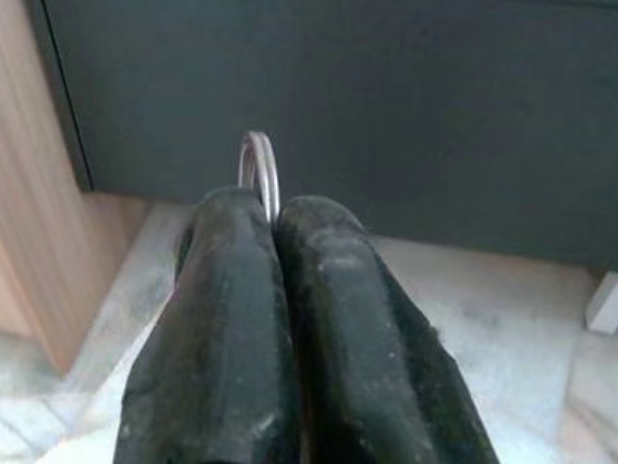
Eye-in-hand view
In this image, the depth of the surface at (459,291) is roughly 103 cm.
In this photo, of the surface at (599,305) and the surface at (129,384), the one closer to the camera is the surface at (129,384).
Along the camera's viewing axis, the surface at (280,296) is 7 cm out.
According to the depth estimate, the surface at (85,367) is 89 cm from the camera.
